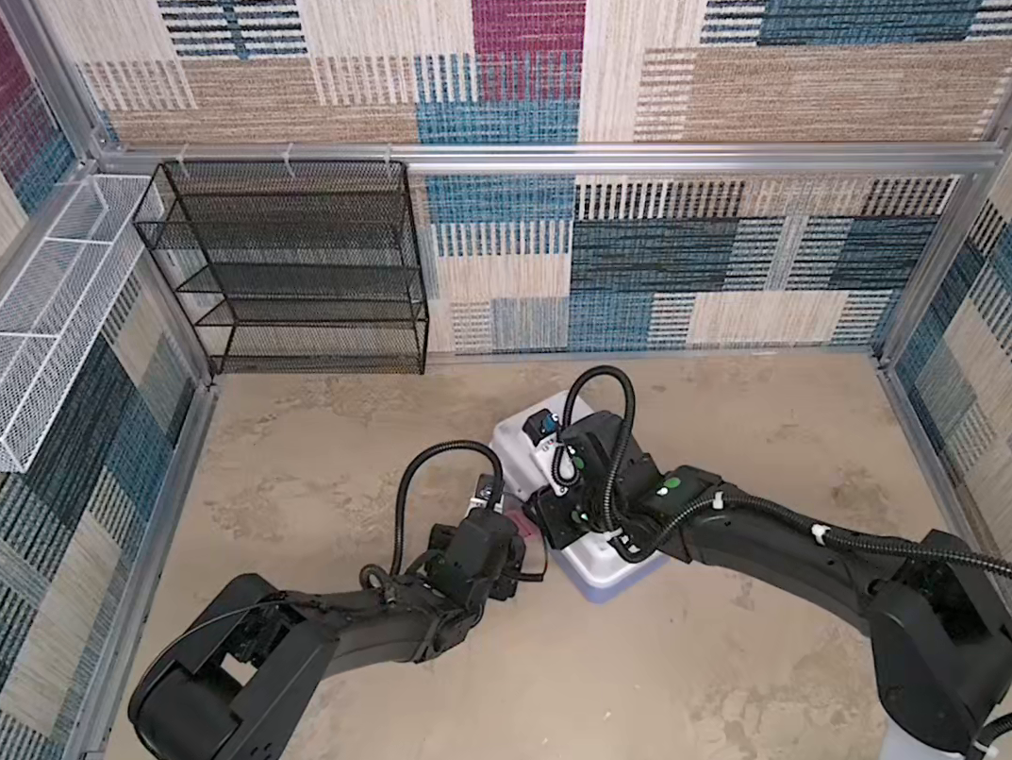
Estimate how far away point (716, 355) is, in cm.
125.6
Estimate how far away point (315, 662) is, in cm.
48.2
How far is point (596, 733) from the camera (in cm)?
85.1
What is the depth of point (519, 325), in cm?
123.4
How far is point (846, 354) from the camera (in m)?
1.262
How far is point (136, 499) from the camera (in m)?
1.059
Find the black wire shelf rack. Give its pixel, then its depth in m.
(282, 266), 1.126 m
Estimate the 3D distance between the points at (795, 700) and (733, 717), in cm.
8.0
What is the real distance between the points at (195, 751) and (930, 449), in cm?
113.1
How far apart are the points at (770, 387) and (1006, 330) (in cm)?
33.6
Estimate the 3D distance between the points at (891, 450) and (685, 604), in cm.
44.2
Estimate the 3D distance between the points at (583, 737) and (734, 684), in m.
0.198
